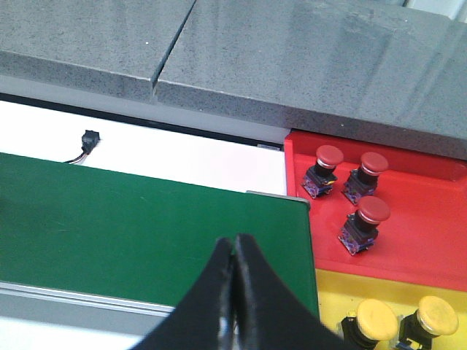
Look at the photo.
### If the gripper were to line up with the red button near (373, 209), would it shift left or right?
Right

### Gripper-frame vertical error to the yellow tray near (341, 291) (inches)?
8 in down

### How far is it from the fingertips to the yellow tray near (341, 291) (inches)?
14 in

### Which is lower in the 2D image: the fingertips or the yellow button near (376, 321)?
The yellow button near (376, 321)

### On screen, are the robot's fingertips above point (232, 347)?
Yes

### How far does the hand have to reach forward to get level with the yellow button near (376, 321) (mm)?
161 mm

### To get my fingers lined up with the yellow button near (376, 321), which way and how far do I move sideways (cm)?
13 cm to the right

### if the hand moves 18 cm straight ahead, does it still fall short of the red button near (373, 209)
Yes

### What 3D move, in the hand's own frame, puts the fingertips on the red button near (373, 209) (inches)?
6 in to the right, then 5 in down, then 11 in forward

